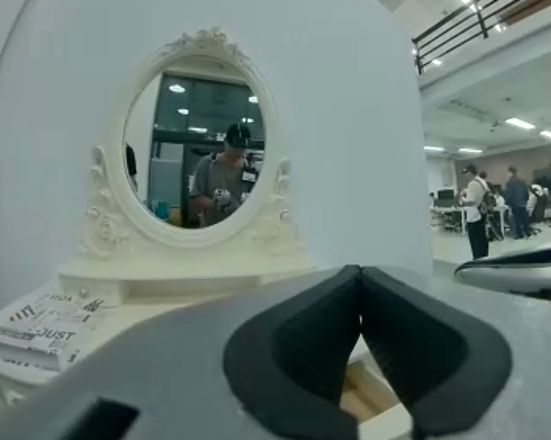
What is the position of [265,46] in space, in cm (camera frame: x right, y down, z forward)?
(-7.8, -62.4, 74.3)

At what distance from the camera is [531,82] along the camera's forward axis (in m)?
1.49

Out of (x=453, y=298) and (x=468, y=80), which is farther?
(x=468, y=80)

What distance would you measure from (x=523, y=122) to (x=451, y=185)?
79.22 inches

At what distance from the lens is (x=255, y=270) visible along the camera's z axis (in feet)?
2.30

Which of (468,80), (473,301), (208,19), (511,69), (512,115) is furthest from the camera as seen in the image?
(512,115)

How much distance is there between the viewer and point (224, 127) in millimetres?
787

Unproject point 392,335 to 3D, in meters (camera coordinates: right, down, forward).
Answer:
(0.043, 0.050, 0.088)

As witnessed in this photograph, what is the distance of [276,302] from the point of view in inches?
3.71

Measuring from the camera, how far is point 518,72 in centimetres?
136.8

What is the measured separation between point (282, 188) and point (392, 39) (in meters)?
0.99

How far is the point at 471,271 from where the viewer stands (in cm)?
12.6

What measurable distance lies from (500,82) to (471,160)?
273.8cm

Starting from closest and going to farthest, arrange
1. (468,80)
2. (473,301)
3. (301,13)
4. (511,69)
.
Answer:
(473,301) → (301,13) → (511,69) → (468,80)

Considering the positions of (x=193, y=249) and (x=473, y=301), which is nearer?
(x=473, y=301)

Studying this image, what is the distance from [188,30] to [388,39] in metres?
0.96

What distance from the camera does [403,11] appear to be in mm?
3214

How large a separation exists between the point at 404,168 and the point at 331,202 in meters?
0.42

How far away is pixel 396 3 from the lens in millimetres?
2961

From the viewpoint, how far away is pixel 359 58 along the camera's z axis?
2.761 ft

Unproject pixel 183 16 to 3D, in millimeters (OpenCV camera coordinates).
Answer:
(-382, -664, 659)

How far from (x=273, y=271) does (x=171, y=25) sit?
859 mm

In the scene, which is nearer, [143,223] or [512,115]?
[143,223]
